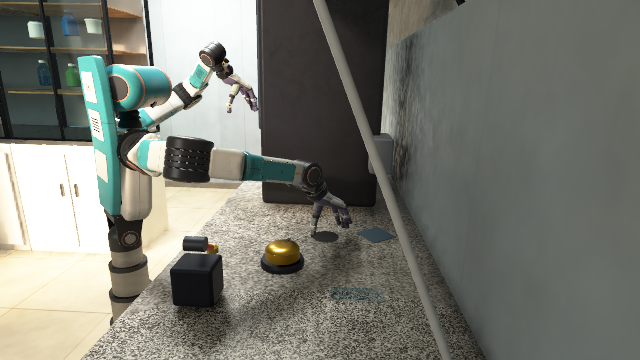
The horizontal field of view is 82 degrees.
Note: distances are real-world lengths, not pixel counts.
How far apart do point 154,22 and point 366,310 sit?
4.396 meters

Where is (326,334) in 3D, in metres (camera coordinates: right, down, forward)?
(0.013, 0.298, 0.708)

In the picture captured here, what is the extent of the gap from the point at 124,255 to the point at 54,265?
2.005 metres

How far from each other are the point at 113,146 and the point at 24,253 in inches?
101.24

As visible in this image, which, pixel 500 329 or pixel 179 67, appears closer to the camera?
pixel 500 329

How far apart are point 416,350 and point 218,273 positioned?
0.432 m

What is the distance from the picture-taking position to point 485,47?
702mm

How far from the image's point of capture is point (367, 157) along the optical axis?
134.1 centimetres

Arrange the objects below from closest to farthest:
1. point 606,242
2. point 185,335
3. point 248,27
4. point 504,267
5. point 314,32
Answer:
point 606,242 < point 504,267 < point 185,335 < point 314,32 < point 248,27

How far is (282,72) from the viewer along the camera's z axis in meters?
1.276

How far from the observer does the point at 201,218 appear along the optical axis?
364.7cm

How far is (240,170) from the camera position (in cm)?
80.9

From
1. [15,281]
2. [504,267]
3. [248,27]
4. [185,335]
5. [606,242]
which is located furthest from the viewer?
[248,27]

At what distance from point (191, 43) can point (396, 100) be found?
3250 mm

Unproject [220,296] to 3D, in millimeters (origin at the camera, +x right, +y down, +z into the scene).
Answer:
(-223, 261, 821)

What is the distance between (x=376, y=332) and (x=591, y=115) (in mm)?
519

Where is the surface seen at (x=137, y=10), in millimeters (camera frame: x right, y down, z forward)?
(-1447, -1344, 2910)

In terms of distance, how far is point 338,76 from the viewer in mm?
1270

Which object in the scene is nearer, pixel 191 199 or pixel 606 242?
pixel 606 242

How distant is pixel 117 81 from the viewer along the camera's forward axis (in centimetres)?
103.2

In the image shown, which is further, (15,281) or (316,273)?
(15,281)

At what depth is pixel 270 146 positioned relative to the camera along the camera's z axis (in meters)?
1.349

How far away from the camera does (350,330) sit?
72.0 centimetres
